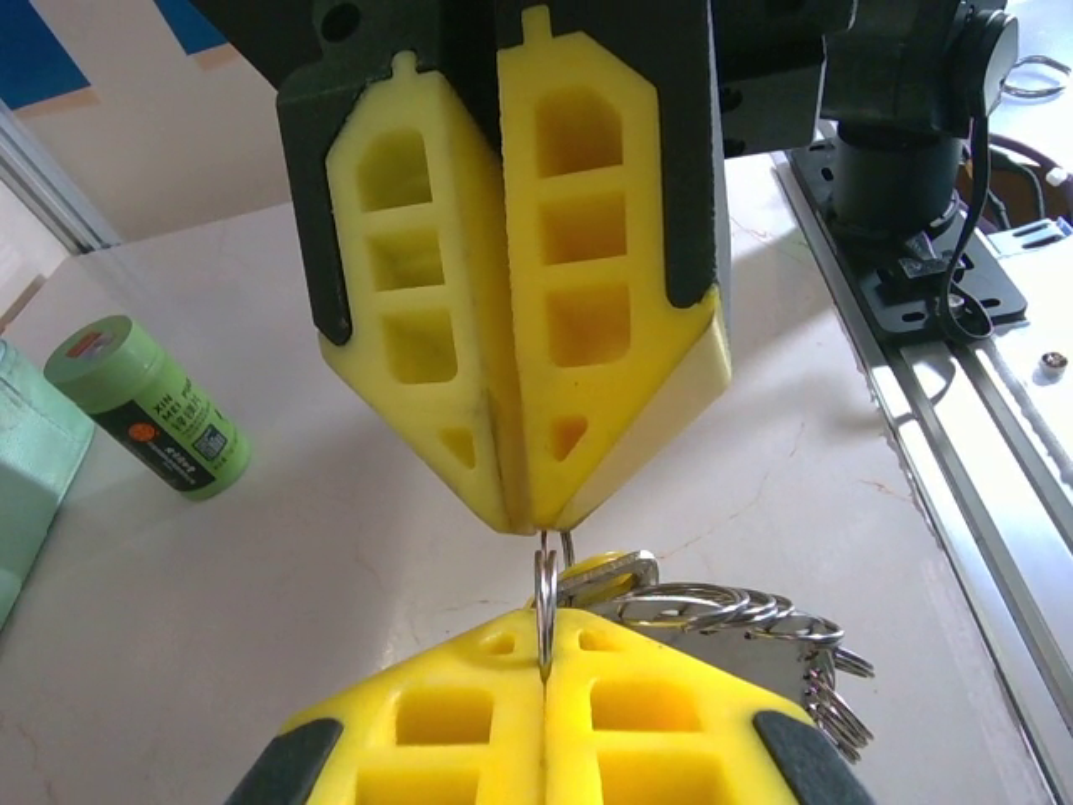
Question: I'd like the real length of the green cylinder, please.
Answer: Looks like 11.7 centimeters.

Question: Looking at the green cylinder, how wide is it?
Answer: Best guess: 5.0 centimeters.

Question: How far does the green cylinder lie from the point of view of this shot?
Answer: Around 34.6 centimeters.

